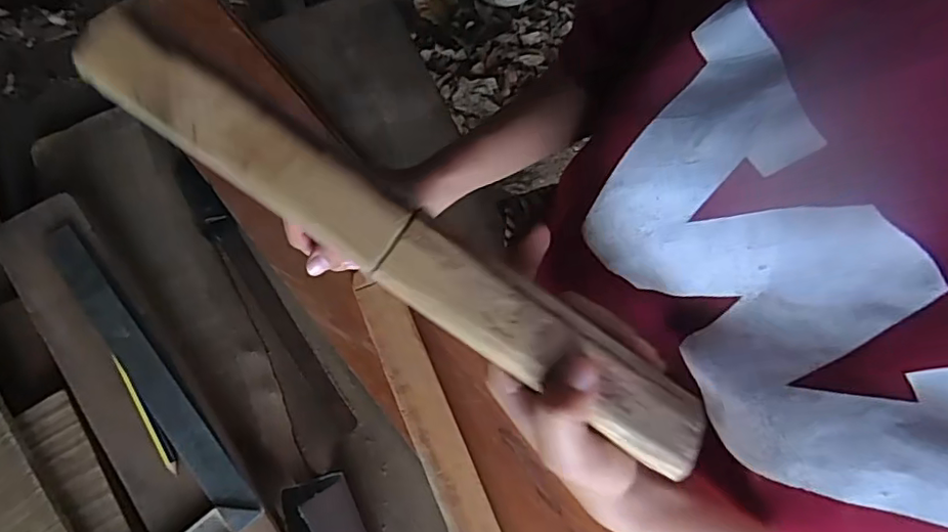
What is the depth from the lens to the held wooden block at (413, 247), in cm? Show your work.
Edges: (84, 35), (698, 448)
True span parallel to the image plane ≈ 31.5 cm
Span in the image = √((698 − 84)² + (448 − 35)²) = 740 px
Focal length ≈ 580 px
Distance = focal length × true span / span in the image = 580 × 31.5 / 740 = 24.7 cm
